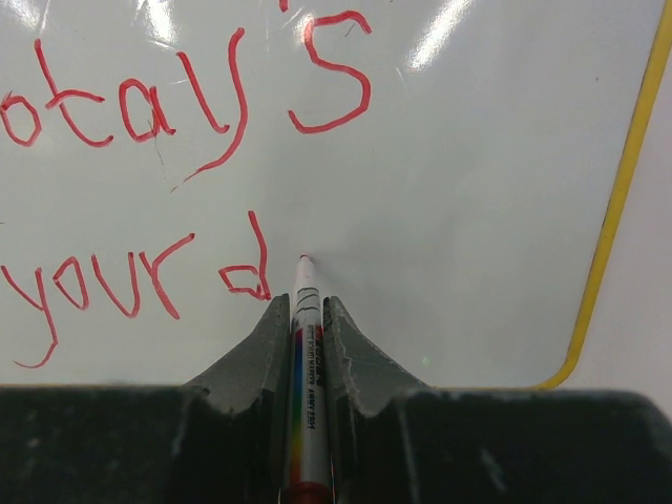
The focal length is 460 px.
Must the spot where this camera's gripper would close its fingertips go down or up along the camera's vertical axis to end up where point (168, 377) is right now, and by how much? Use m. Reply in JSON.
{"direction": "down", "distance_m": 0.053}

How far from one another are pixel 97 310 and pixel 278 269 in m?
0.100

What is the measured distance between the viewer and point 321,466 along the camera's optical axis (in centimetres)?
8.3

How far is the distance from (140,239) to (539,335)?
20.0cm

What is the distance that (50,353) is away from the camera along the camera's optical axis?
9.53 inches

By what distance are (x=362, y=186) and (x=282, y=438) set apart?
0.407 feet

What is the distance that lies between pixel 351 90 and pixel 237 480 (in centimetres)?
15.2

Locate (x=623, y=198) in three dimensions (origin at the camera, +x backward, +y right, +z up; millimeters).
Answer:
(-197, 121, 22)

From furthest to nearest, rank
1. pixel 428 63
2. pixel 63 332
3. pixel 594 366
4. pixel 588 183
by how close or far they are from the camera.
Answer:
pixel 594 366
pixel 63 332
pixel 588 183
pixel 428 63

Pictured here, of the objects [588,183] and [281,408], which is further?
[588,183]

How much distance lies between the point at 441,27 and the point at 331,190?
74 millimetres

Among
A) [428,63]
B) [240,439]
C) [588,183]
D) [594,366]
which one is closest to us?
[240,439]

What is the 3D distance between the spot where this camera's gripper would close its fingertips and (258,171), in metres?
0.071

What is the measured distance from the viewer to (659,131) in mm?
359

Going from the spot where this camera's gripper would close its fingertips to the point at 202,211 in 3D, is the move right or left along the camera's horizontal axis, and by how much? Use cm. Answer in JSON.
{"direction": "left", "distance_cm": 5.1}

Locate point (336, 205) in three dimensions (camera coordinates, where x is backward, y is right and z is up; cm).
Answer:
(-19.9, 0.0, 2.0)

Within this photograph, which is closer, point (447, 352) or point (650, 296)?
point (447, 352)

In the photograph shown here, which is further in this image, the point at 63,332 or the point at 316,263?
the point at 63,332

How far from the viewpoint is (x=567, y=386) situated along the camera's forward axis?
274 millimetres

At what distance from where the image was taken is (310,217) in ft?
0.662

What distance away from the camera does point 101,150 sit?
18.8cm

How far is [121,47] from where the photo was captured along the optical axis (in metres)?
0.169

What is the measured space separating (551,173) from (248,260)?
0.450 feet

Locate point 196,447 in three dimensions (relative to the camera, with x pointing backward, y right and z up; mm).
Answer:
(-43, -14, -19)

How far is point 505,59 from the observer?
0.171 m

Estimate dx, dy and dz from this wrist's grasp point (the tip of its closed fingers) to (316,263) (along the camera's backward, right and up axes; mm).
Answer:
(-64, 0, 12)

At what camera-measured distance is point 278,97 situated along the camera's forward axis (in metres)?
0.178
